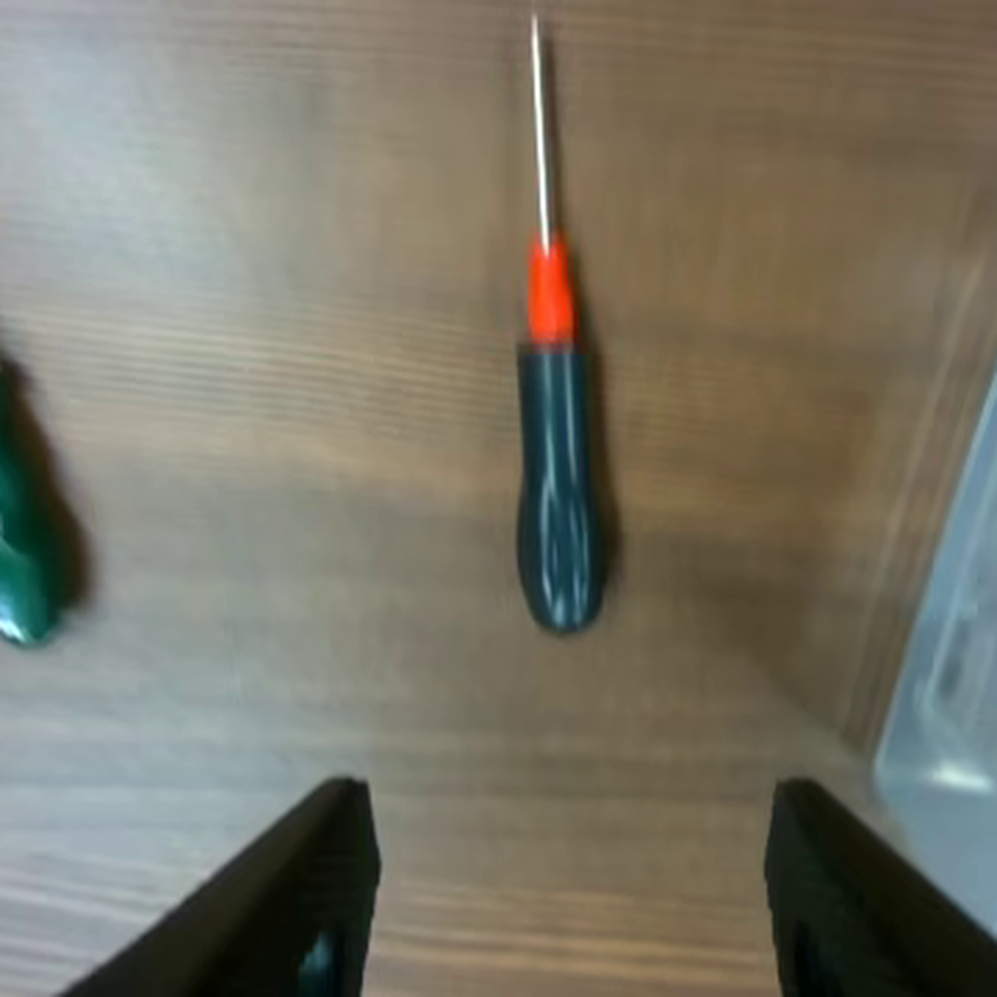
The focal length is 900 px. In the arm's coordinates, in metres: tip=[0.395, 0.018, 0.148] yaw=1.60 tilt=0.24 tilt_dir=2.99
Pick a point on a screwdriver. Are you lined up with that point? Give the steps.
Screwdriver: at (558, 502)
Going straight down, the gripper lands at: (554, 515)
Error right in the image ≈ 0.000 m
Error up in the image ≈ 0.003 m
Image right, in the arm's axes = (cos(yaw), sin(yaw)) = (cos(1.60), sin(1.60)) = (-0.029, 1.000)
Image up, in the arm's axes = (-sin(yaw), cos(yaw)) = (-1.000, -0.029)
Move = error right × image right + error up × image up = 0.000 × (-0.029, 1.000) + 0.003 × (-1.000, -0.029) = (-0.003, 0.000) m
Goal = tip + move = (0.395, 0.018) + (-0.003, 0.000) = (0.392, 0.018) m
Distance to move = √((-0.003)² + 0.000²) = 0.003 m
Lined up (within 0.02 m)? 0.003 < 0.02, so yes
